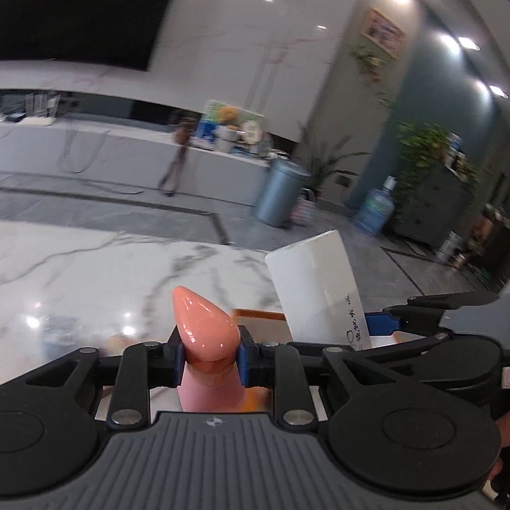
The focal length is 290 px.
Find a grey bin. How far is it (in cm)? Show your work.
Location: (287, 179)
Edges: (264, 185), (296, 200)
Size in pixels = sqrt((296 - 264)^2 + (200 - 185)^2) = 35 px
Real size: about 22.0 cm
Distance from the camera = focal length * real size / size in pixels = 290 * 22.0 / 35 = 182.3 cm
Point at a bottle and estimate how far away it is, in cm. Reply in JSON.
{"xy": [379, 206], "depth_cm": 227.6}
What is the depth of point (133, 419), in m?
0.06
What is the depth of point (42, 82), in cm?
132.5
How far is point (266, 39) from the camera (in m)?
1.47
